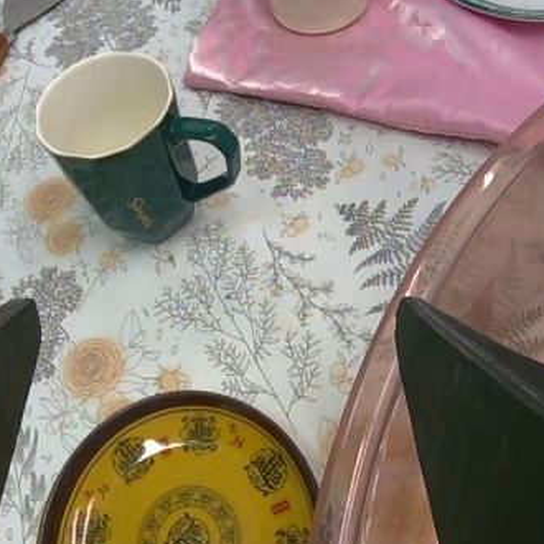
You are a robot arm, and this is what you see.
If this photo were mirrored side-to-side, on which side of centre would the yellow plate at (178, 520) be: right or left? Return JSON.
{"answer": "right"}
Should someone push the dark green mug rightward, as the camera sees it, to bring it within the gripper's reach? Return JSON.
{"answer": "yes"}
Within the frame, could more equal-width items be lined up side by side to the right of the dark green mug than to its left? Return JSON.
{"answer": "yes"}
